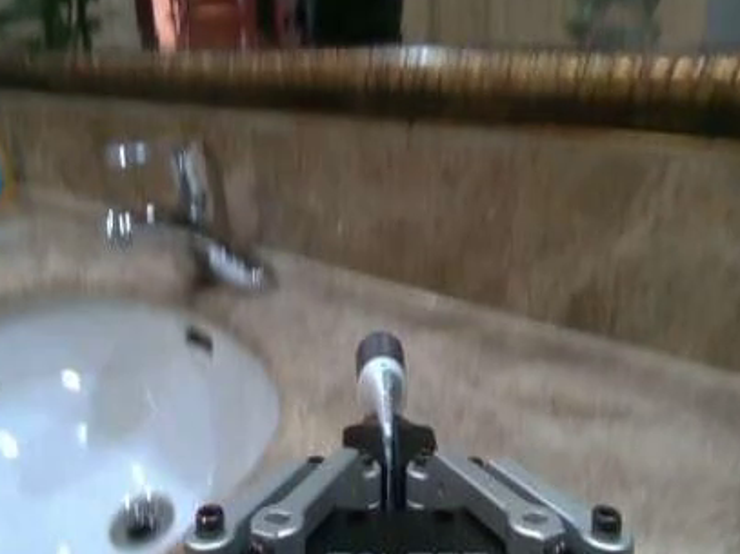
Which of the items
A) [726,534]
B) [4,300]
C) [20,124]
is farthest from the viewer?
[20,124]

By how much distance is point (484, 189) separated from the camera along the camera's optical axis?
0.53 metres

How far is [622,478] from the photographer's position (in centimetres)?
36.9

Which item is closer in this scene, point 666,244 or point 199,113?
point 666,244

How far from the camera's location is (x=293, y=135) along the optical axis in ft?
2.10

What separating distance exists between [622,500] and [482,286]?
220 millimetres

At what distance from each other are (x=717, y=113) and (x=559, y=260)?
0.470ft

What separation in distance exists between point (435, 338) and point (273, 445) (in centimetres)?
16.8

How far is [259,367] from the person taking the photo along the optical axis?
51.2 cm

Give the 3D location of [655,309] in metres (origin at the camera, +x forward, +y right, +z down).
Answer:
(0.465, 0.221, 0.019)

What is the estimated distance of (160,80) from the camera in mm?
737

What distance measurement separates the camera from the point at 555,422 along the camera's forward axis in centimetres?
41.6

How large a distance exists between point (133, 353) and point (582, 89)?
0.45m

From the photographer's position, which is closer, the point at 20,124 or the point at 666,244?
the point at 666,244

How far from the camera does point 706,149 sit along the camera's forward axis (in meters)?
0.42

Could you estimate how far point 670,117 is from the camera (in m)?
0.43

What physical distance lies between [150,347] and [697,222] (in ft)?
1.61

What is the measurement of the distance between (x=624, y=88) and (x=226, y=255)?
0.39m

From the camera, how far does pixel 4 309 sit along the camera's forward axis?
652 millimetres

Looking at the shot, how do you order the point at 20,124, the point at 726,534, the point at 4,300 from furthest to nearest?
the point at 20,124, the point at 4,300, the point at 726,534

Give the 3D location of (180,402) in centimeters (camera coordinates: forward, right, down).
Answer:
(52.1, -16.7, 8.3)

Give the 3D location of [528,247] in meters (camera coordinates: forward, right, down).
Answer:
(0.515, 0.135, -0.019)

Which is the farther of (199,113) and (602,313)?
(199,113)
